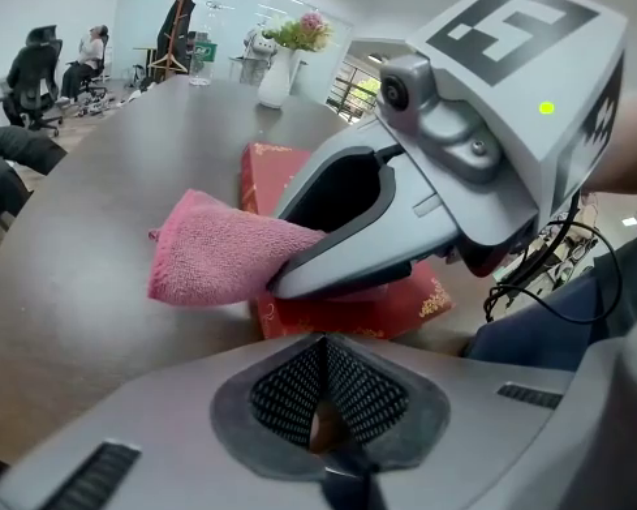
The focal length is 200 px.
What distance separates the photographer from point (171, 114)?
31.0 cm

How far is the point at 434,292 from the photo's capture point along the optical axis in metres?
0.183

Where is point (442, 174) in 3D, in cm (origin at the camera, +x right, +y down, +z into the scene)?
(6.0, -3.8, 7.9)

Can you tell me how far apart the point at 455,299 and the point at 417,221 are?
0.252m

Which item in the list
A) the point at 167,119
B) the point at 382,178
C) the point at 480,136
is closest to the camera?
the point at 480,136

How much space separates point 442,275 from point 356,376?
0.283 metres

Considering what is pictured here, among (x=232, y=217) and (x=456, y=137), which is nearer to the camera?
(x=456, y=137)

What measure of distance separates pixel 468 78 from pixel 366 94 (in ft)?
17.717

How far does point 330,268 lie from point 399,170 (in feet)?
0.212

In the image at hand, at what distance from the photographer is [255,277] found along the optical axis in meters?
0.111

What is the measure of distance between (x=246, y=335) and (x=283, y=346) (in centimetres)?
8.1

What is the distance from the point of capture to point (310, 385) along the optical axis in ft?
0.255

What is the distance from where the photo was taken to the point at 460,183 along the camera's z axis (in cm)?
7.3

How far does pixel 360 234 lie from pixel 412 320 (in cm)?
10.3

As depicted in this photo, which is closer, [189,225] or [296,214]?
[189,225]

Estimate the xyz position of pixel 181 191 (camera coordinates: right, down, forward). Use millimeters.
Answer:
(-164, -73, 200)

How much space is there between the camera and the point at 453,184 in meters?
0.075

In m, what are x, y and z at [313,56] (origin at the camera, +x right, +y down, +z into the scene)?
(-0.150, -4.226, 2.990)

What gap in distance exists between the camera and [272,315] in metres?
0.126

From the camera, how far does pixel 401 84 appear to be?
74 mm

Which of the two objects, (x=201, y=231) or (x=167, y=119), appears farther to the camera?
(x=167, y=119)

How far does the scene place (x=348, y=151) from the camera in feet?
0.368

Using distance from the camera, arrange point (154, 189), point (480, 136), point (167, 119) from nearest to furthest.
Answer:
point (480, 136) → point (154, 189) → point (167, 119)
